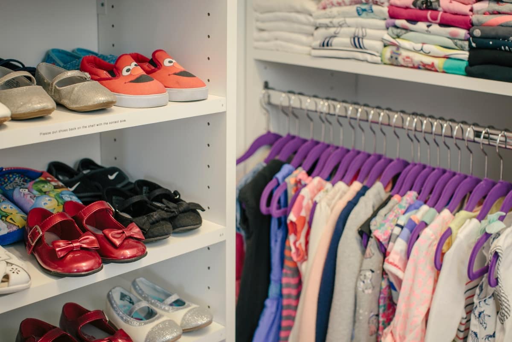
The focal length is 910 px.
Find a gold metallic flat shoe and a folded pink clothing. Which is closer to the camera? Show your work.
Gold metallic flat shoe: pixel (73, 89), depth ≈ 132.5 cm
Folded pink clothing: pixel (432, 17), depth ≈ 161.1 cm
Comparison: 132.5 < 161.1
Closer: gold metallic flat shoe
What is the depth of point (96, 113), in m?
1.33
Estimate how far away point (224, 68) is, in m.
1.45
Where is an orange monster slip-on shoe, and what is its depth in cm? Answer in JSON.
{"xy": [126, 82], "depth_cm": 138.2}
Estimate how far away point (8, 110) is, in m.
1.23
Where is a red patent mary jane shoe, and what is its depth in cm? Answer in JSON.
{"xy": [108, 231], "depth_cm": 135.9}
